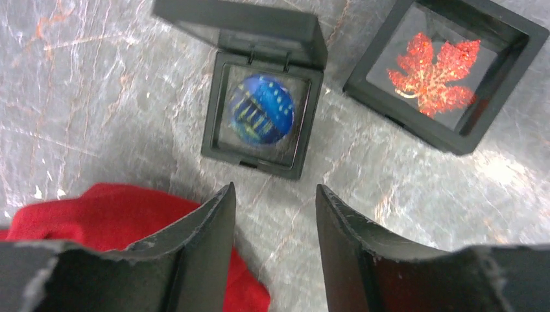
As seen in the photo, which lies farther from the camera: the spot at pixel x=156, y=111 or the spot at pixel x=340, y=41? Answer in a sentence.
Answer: Out of the spot at pixel x=156, y=111 and the spot at pixel x=340, y=41, the one further from the camera is the spot at pixel x=156, y=111.
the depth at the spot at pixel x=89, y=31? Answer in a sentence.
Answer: The spot at pixel x=89, y=31 has a depth from the camera of 205 mm.
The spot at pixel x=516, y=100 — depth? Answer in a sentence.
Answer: The range from the camera to the spot at pixel x=516, y=100 is 152 mm.
